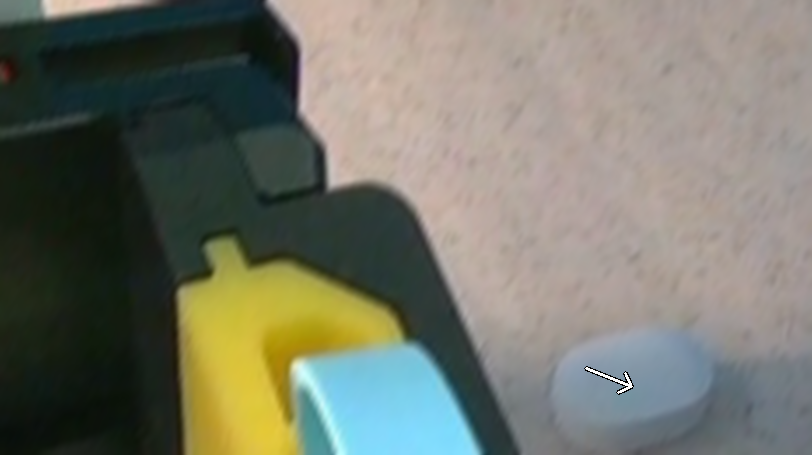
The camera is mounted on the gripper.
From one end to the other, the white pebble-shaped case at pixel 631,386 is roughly 6 cm.
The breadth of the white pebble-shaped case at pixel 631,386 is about 4 cm.
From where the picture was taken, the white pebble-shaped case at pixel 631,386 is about 49 cm away.
